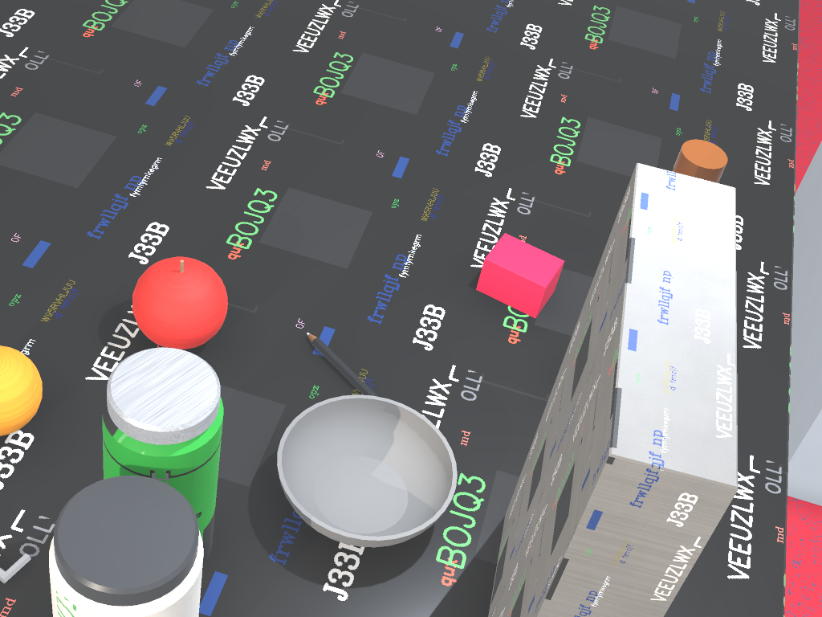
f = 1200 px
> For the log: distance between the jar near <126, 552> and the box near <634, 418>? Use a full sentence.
The box near <634, 418> lies at a distance from the jar near <126, 552> of about 27.5 cm.
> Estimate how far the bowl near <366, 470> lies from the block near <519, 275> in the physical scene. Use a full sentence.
A string stretched from the block near <519, 275> to the bowl near <366, 470> would measure 21.8 cm.
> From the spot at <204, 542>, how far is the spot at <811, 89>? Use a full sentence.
Measured in 3D, the distance from the spot at <204, 542> to the spot at <811, 89> is 259.3 cm.
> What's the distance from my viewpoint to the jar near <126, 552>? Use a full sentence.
In camera coordinates, the jar near <126, 552> has a depth of 60.7 cm.
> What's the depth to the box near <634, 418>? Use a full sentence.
In this image, the depth of the box near <634, 418> is roughly 48.5 cm.
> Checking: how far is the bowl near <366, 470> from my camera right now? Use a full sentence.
The camera sees the bowl near <366, 470> at a depth of 82.7 cm.
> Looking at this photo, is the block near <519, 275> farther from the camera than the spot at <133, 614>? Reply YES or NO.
YES
